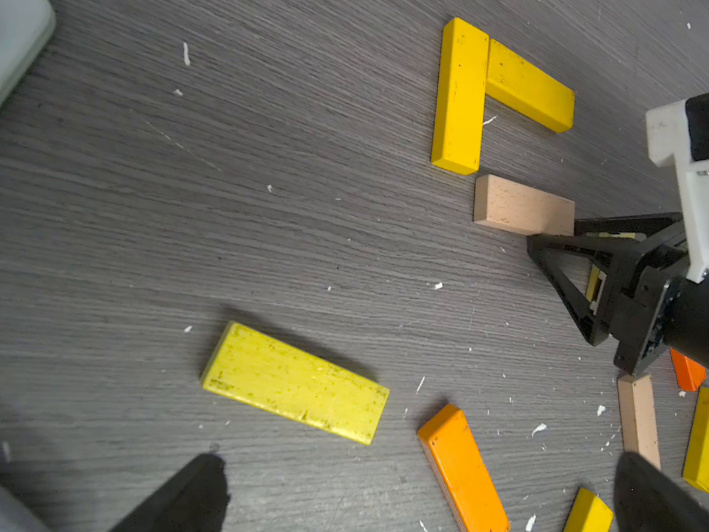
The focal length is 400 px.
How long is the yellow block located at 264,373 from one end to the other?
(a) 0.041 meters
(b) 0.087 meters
b
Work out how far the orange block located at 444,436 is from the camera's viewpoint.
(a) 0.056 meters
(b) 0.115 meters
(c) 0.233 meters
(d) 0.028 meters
c
